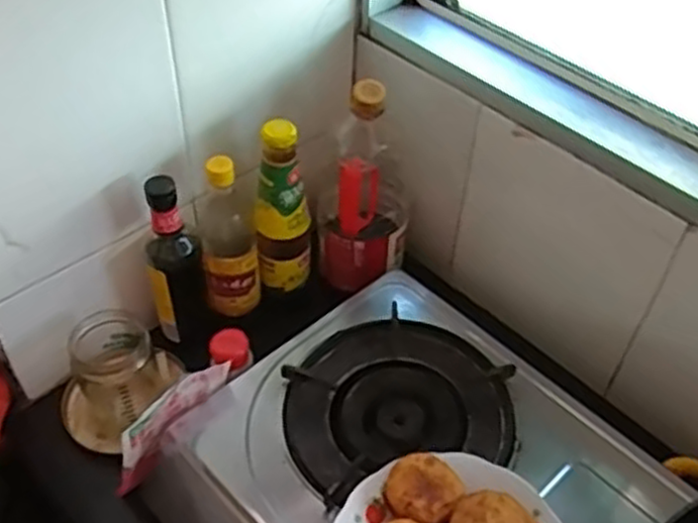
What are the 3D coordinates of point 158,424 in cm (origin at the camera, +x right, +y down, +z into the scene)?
(-18.2, 15.5, 71.8)

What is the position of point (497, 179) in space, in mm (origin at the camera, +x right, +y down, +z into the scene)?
(173, -96, 875)

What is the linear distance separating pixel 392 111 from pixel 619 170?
0.846 feet

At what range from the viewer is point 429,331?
0.811 metres

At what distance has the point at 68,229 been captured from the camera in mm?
766

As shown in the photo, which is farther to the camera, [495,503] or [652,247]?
[652,247]

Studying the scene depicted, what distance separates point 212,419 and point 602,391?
459 millimetres

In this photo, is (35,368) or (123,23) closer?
(123,23)

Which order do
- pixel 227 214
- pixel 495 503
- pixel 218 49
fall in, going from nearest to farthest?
pixel 495 503, pixel 218 49, pixel 227 214

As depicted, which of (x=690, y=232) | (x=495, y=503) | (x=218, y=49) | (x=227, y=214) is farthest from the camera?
(x=227, y=214)

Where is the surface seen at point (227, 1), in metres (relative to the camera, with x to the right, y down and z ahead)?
(-0.121, -0.260, 0.753)

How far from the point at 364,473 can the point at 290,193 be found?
1.019 ft

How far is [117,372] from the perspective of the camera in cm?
76.0

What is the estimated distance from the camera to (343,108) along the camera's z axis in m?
0.909

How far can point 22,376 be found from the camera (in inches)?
32.46

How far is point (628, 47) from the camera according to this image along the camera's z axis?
974 mm

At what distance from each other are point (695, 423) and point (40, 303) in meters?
0.714

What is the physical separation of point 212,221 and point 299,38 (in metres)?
0.225

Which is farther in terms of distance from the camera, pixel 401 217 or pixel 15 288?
pixel 401 217

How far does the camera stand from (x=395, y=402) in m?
0.764

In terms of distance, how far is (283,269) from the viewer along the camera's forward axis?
89.5 centimetres

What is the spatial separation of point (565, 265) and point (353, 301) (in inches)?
10.87

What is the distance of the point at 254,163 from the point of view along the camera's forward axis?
0.889 m
